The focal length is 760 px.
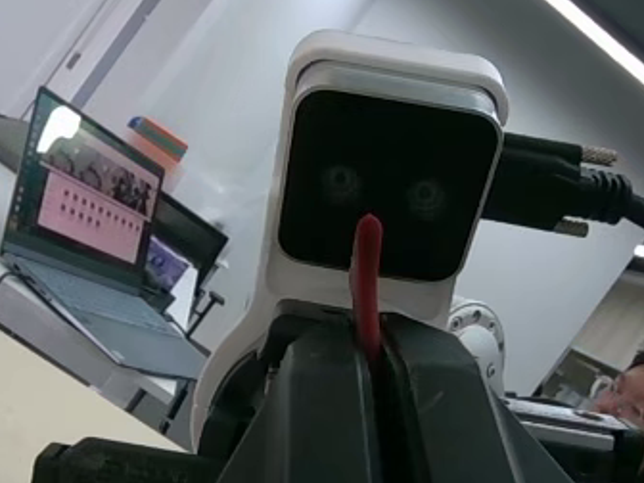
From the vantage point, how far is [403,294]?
0.162 meters

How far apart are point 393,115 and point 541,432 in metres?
0.096

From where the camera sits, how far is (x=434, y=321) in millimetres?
165

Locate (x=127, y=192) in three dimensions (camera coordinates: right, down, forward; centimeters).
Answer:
(-30.0, -7.4, 116.9)

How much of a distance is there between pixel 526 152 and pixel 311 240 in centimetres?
5.1

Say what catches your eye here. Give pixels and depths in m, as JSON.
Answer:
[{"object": "strap", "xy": [363, 278], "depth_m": 0.092}, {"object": "laptop", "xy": [91, 242], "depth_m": 1.083}]

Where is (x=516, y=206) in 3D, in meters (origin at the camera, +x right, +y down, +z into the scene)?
(0.043, -0.008, 0.168)

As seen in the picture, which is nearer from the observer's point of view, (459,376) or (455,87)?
(459,376)

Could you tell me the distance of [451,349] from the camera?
82mm

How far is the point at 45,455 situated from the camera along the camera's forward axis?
14.7cm

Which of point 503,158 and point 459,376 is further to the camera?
point 503,158

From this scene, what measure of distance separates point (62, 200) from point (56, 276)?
11.5 cm

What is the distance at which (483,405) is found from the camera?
72 mm

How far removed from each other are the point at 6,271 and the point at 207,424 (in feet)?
2.756

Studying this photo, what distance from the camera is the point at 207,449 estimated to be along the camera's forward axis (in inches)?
6.61

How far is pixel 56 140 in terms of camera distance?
103.9 centimetres

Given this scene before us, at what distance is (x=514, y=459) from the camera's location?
0.222ft
